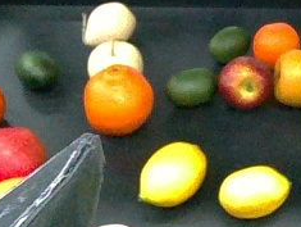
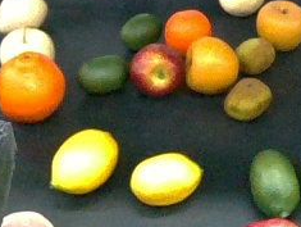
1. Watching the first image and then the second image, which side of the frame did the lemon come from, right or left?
right
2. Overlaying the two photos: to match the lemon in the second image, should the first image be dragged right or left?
left
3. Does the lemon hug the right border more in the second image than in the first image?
no
